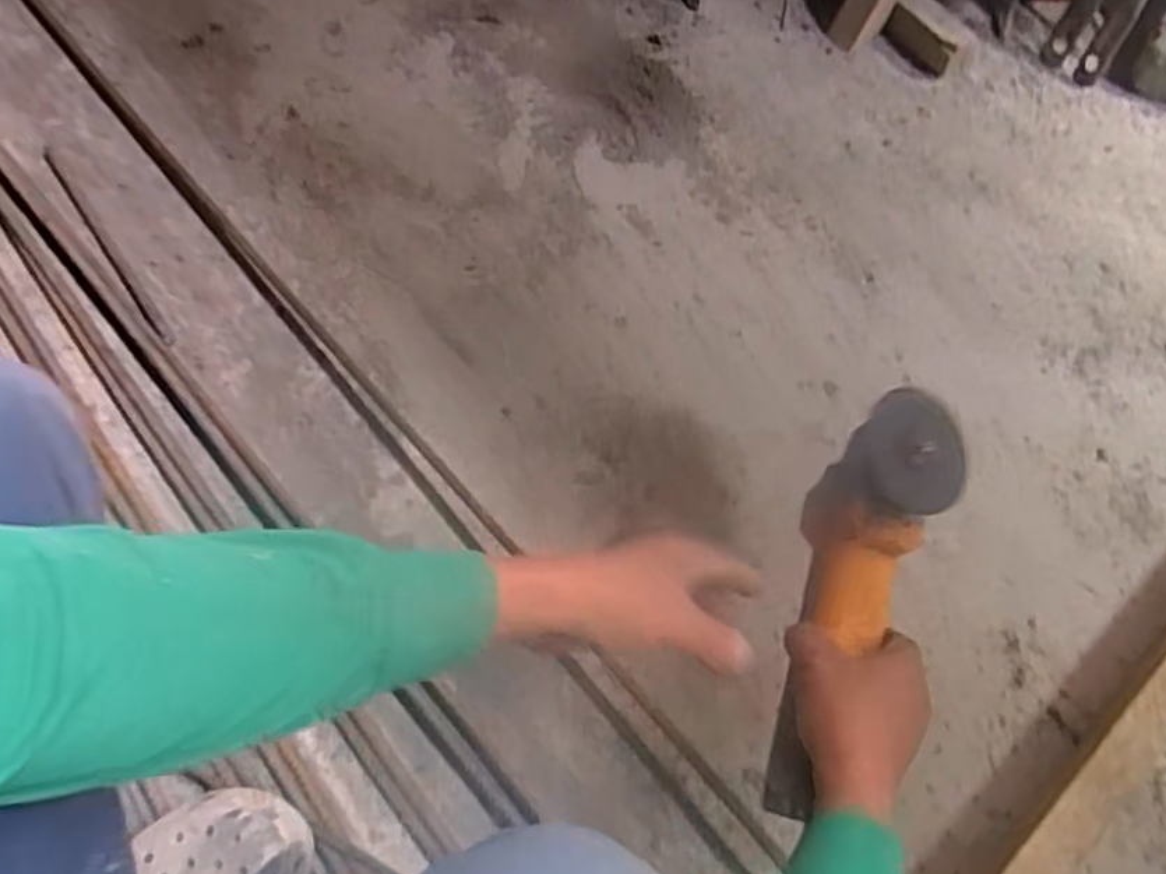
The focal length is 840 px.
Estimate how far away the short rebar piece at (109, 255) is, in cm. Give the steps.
Edge pixels: (42, 151), (169, 345)
True size ≈ 22.6 cm
Size in pixels = √((169 - 42)² + (345 - 151)²) = 232 px
Depth = focal length · true size / size in pixels = 840 · 22.6 / 232 = 81.8 cm
